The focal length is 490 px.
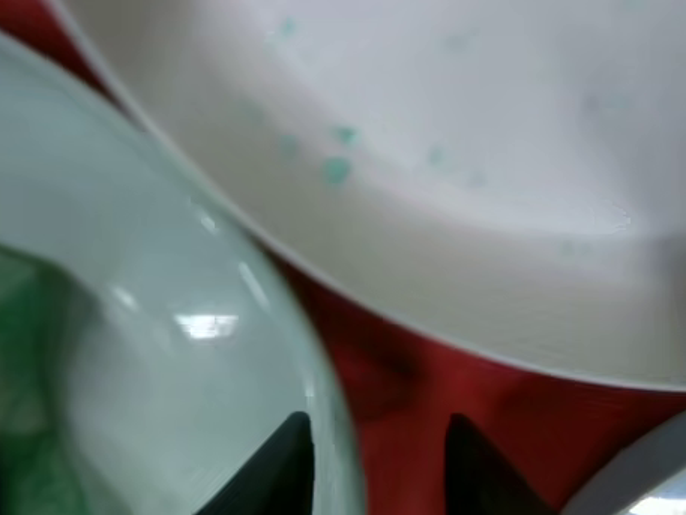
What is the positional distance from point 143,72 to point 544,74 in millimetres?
69

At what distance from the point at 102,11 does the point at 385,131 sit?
5.2 centimetres

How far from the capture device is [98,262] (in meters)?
0.105

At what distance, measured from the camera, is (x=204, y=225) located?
0.320 ft

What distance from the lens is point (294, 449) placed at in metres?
0.079

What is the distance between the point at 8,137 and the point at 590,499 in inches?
5.75

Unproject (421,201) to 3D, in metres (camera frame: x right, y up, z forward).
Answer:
(0.014, 0.010, 0.088)

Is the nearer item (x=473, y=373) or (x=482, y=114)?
(x=482, y=114)

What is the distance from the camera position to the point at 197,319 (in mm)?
106

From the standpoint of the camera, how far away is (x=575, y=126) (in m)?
0.083

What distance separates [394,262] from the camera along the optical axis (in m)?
0.087

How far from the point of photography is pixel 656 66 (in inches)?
3.03

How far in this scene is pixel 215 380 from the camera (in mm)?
111

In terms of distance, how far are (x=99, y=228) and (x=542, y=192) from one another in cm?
8.7

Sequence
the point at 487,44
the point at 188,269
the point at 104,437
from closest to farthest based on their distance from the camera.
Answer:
the point at 487,44, the point at 188,269, the point at 104,437

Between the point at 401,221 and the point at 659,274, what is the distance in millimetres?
50

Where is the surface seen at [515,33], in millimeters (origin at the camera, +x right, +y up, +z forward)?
(29, 37, 79)

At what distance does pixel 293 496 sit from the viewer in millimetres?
79

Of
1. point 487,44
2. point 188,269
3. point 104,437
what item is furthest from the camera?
point 104,437

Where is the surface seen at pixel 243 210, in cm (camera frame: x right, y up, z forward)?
(-1.7, 0.8, 8.7)

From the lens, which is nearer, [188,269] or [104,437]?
[188,269]
